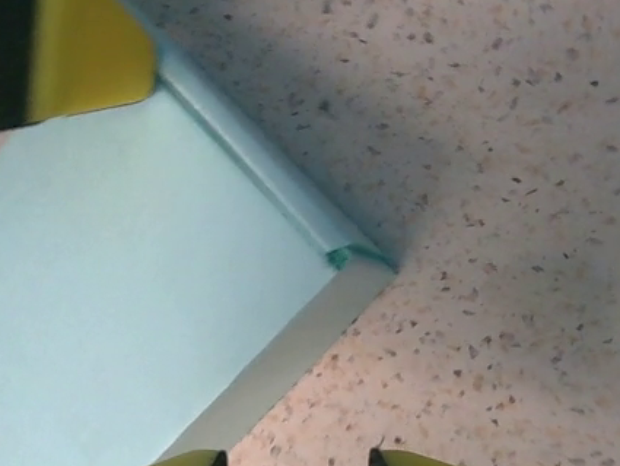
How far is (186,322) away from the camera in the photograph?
13.8cm

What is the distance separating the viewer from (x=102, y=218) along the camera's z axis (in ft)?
0.49

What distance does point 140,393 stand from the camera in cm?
14.1

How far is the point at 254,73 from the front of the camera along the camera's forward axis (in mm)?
186

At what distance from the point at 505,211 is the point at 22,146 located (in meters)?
0.14

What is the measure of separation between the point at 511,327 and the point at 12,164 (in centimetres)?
14.7

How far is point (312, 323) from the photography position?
14.0 cm

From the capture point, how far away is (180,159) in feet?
0.47

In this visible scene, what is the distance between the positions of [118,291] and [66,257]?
2.0cm

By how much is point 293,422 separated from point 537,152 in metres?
0.10

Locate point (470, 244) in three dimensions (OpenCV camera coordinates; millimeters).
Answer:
(43, 3, 157)

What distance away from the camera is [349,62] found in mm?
175

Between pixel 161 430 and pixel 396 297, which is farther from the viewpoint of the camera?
pixel 396 297

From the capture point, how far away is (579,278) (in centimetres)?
14.6

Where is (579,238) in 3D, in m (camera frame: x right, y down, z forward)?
(0.069, 0.002, 0.148)

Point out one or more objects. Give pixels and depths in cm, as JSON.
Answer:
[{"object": "box", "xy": [114, 333], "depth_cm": 14.5}]
